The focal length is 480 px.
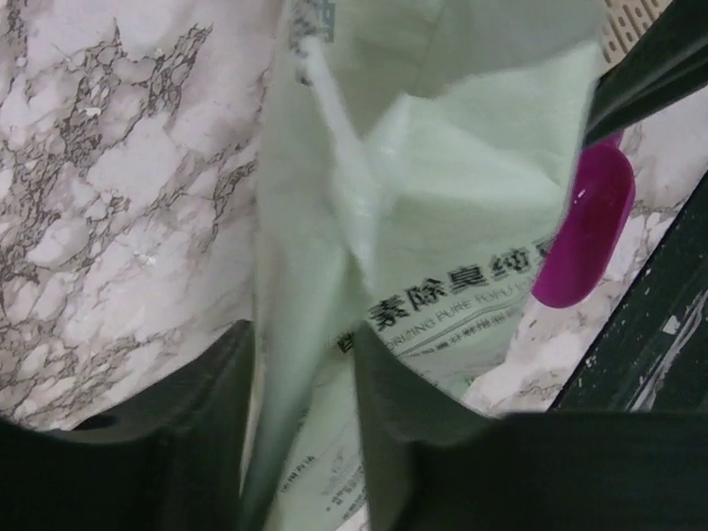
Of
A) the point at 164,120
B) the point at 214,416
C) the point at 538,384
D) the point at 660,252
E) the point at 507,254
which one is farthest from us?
the point at 660,252

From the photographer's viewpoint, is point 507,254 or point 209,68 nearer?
point 507,254

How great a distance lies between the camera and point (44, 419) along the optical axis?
288 mm

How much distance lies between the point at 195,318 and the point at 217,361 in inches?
8.66

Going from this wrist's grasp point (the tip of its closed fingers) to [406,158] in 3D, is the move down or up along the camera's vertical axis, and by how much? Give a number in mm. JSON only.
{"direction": "up", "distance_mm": 51}

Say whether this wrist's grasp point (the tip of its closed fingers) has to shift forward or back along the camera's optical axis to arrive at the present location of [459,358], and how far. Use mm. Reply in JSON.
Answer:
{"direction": "forward", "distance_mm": 39}

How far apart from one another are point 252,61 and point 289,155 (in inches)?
8.24

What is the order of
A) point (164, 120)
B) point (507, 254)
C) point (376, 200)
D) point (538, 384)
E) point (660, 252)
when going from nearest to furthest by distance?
point (376, 200), point (507, 254), point (164, 120), point (538, 384), point (660, 252)

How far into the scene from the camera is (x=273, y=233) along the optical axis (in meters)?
0.137

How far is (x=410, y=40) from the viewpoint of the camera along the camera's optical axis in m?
0.142

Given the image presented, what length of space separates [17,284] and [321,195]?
250 millimetres

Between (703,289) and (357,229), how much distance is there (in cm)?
43.6

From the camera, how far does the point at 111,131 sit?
0.952 ft

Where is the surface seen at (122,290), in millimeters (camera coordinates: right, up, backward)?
(-149, -16, -298)

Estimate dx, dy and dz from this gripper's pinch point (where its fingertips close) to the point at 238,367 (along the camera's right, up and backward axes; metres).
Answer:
(-0.012, -0.004, 0.036)

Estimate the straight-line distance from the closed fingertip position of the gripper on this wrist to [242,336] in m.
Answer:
0.026

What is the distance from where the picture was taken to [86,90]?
28.5 cm

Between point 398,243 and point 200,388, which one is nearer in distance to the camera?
point 200,388

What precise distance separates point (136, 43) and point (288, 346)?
25.6cm

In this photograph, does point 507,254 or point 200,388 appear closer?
point 200,388

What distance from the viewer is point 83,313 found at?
11.48 inches

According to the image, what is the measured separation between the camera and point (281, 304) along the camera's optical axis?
5.19 inches

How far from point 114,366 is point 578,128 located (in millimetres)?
289

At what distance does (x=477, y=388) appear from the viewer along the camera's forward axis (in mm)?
377

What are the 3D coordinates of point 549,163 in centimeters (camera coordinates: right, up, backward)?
(5.8, 3.0, -14.5)

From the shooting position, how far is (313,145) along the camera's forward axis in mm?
130

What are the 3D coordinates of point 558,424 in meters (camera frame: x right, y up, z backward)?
(0.015, -0.011, -0.035)
